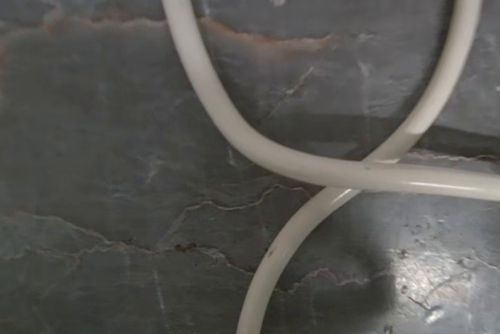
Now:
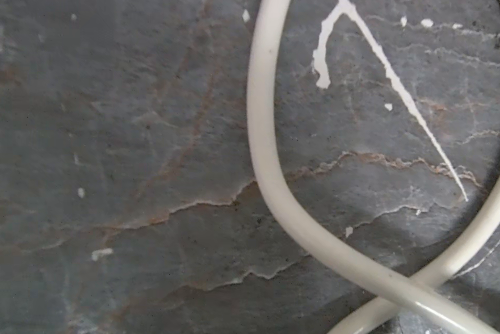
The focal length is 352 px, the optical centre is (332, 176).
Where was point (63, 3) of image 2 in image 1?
out of view
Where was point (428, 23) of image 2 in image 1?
out of view
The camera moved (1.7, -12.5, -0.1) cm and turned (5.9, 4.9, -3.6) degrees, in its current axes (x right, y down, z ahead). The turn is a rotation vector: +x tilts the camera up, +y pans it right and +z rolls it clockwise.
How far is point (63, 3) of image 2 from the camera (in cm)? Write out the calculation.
Match in image 1: out of view, so can't triangulate
Depth ≈ 7.9 cm
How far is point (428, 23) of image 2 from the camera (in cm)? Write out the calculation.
Match in image 1: out of view, so can't triangulate
Depth ≈ 10.2 cm
